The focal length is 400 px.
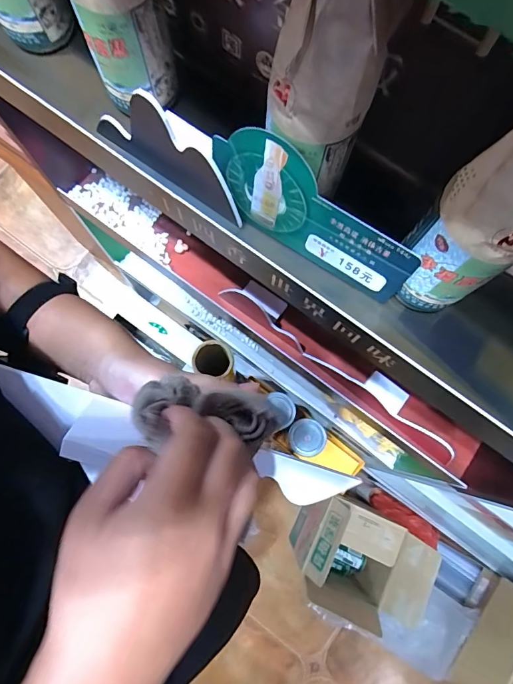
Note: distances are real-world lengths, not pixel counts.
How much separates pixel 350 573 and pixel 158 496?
117.7 centimetres

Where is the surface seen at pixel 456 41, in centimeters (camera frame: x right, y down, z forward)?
(12.8, -19.3, 26.1)

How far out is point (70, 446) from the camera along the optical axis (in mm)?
258

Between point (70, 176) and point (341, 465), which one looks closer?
point (70, 176)

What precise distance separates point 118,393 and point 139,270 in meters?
0.81

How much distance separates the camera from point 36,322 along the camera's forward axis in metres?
0.33

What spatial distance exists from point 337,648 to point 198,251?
4.456ft

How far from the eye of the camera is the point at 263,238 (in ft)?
1.33

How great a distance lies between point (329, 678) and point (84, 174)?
159.5 centimetres

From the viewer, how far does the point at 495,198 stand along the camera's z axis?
0.23 metres

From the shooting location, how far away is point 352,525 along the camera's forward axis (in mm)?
1050

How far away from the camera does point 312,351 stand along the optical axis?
2.335ft

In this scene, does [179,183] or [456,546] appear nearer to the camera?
[179,183]

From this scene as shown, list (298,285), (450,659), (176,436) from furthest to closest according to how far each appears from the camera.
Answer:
(450,659)
(298,285)
(176,436)

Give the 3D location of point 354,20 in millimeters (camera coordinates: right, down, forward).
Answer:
(52, -172, 217)

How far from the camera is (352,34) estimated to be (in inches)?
8.80

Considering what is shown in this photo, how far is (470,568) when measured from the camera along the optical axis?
1320 millimetres

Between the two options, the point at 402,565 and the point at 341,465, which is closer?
the point at 402,565

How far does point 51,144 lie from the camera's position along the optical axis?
64.1 centimetres

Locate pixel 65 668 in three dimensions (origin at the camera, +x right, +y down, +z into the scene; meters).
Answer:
(-0.088, 0.150, 0.183)

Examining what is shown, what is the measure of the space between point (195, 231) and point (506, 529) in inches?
36.01

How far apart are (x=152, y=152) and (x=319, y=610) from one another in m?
1.39

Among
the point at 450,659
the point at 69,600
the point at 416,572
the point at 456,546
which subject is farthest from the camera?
the point at 456,546
